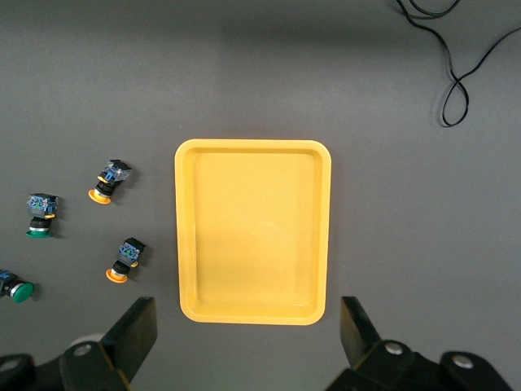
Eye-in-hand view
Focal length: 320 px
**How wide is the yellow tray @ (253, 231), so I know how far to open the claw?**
around 26.8 cm

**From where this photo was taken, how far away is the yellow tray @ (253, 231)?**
around 58.3 cm

